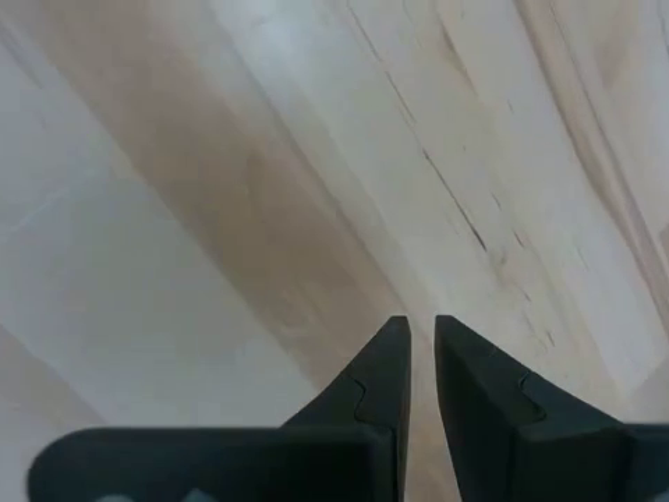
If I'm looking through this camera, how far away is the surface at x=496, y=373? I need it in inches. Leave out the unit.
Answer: 3
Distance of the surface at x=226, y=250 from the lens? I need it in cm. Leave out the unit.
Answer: 12
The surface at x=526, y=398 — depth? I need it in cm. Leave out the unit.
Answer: 6
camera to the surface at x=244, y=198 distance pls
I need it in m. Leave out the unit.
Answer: 0.12
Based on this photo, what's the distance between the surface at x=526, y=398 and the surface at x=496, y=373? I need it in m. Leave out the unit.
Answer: 0.01
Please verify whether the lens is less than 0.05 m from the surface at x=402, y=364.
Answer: no
